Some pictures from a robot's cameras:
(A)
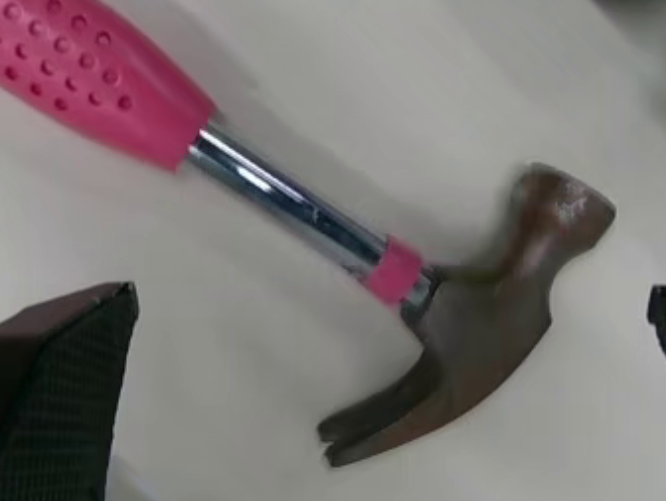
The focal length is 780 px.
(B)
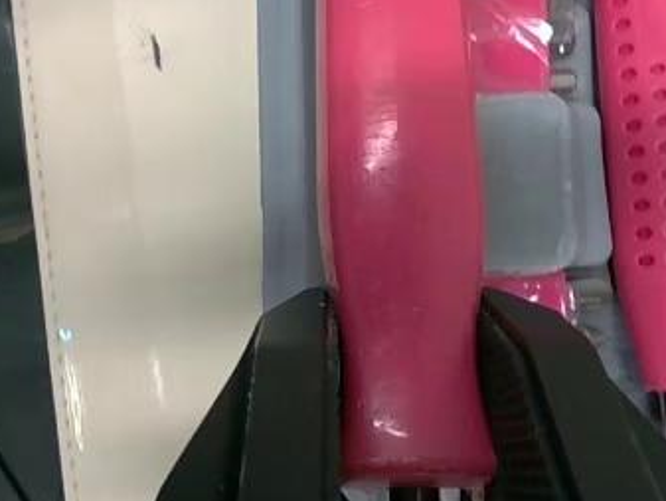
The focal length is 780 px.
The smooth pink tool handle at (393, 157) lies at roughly 8.9 cm from the camera.
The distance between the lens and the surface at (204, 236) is 15.9 cm.
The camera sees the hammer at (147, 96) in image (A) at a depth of 13.0 cm.
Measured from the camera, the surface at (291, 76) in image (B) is 13.6 cm away.
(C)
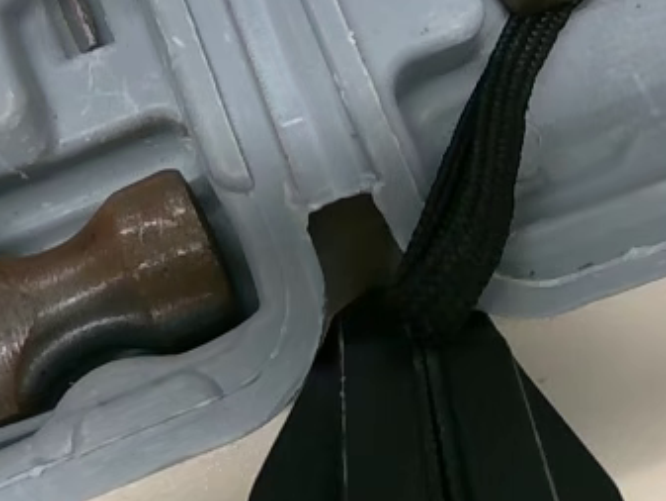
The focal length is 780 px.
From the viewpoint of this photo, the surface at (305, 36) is 8.8 cm away.
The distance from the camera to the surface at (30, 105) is 8.9 cm.
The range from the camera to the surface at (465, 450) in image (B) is 8.1 cm.
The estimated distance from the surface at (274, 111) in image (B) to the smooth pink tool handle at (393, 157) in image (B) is 5.2 cm.
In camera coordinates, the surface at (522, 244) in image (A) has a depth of 15.2 cm.
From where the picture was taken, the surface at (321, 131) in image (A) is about 14.8 cm away.
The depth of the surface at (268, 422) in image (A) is 15.7 cm.
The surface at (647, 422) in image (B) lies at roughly 7.0 cm from the camera.
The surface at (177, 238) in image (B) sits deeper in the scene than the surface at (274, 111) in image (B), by 2.3 cm.
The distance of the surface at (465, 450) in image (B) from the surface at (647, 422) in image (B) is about 1.9 cm.
